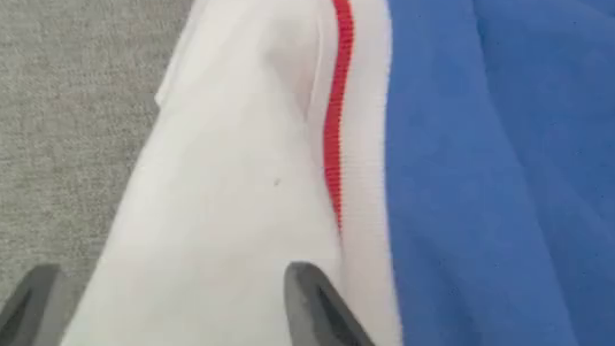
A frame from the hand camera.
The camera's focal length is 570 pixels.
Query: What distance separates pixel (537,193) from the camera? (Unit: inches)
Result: I'd say 5.6in.
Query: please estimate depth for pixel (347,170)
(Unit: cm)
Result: Its depth is about 13.0cm.
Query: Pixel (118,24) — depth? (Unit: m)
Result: 0.147m from the camera.
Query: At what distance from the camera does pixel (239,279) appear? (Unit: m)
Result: The camera is 0.113m from pixel (239,279).
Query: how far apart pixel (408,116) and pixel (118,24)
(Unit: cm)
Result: Around 7.7cm.
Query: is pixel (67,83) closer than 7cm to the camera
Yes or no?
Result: no
